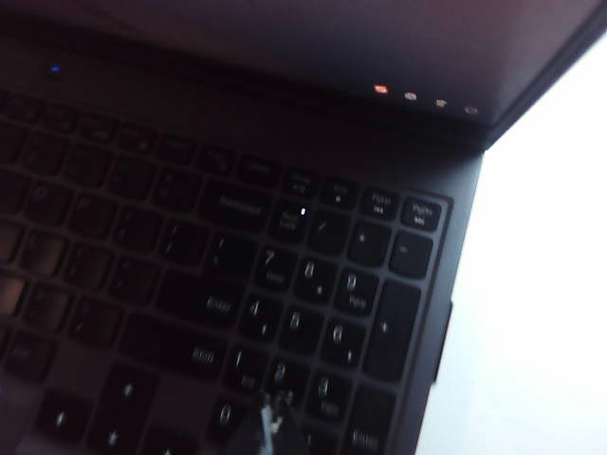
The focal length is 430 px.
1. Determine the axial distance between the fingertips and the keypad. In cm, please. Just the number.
5.2
